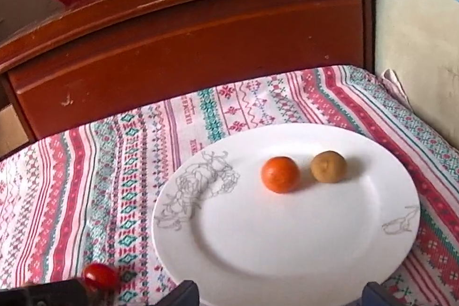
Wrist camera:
Does moving the red fruit seen at [99, 276] a short way to the left in the image take it farther from the brownish fruit seen at [329, 167]?
Yes
The red fruit seen at [99, 276] would end up on which side, right or left, if the picture were turned through 360°?
Left
If y increases upward from the bottom of the image, is the y of the red fruit seen at [99, 276] minus the y of the brownish fruit seen at [329, 167] negative or positive?
Negative
